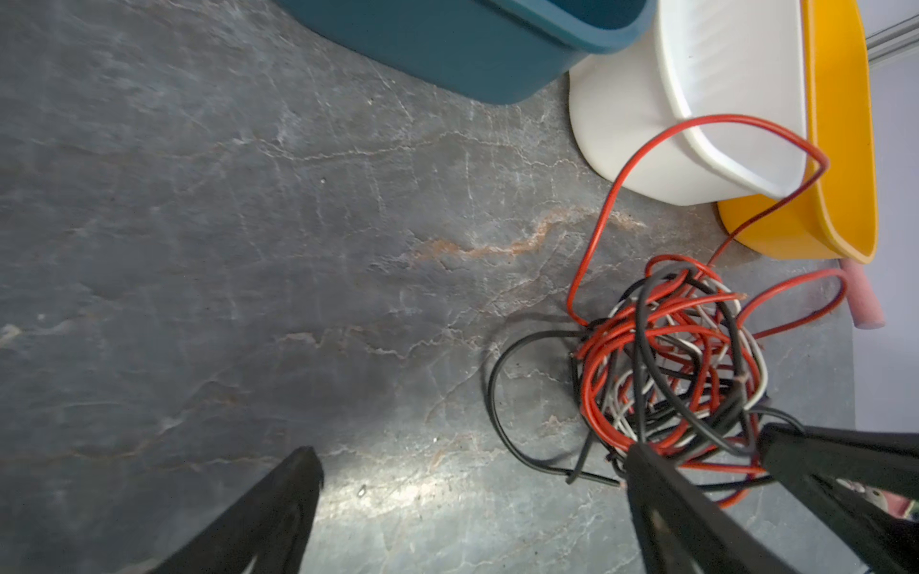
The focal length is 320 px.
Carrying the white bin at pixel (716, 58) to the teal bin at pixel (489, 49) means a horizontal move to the left in the frame.
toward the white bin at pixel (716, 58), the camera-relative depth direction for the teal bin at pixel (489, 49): farther
